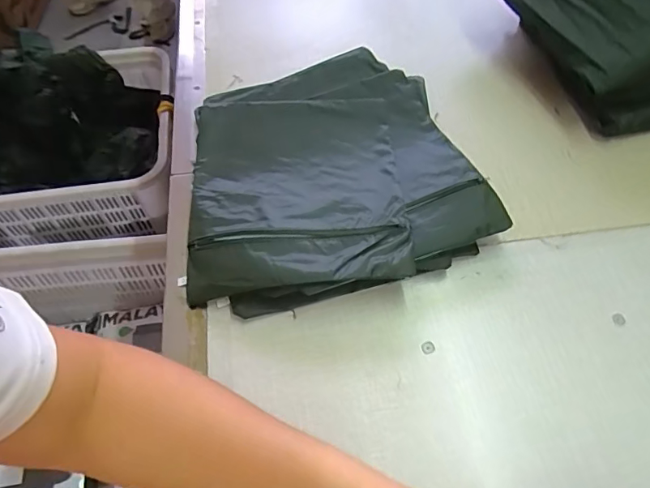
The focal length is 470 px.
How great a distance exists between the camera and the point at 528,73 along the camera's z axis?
2.541ft

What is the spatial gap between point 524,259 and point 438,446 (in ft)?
0.818

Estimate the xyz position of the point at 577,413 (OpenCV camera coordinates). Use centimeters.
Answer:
(25.7, 17.2, 48.1)

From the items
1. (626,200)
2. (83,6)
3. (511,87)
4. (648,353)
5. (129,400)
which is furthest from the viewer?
(83,6)

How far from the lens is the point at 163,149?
51.37 inches

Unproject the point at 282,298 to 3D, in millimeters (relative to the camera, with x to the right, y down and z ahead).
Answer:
(-47, 61, 525)

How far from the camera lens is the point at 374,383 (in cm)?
48.9

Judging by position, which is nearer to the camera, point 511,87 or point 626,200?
point 626,200

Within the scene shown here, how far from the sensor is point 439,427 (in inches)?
18.39

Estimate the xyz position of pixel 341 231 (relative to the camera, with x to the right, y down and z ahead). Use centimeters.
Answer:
(2.0, -1.5, 56.1)

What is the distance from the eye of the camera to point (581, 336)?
1.719 feet

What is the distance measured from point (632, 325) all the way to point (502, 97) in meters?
0.374

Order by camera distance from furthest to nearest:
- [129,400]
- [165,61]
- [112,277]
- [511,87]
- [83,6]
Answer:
1. [83,6]
2. [165,61]
3. [112,277]
4. [511,87]
5. [129,400]

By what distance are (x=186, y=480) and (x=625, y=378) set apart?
17.94 inches

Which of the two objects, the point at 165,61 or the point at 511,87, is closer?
the point at 511,87

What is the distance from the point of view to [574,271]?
1.848 feet

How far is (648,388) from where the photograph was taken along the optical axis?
0.491 m

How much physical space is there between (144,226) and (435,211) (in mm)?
1013

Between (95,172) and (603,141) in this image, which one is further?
(95,172)

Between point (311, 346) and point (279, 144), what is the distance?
0.295 metres

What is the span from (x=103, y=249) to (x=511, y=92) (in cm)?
89.1

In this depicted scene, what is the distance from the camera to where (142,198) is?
123.8 cm

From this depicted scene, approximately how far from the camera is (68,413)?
0.901 ft
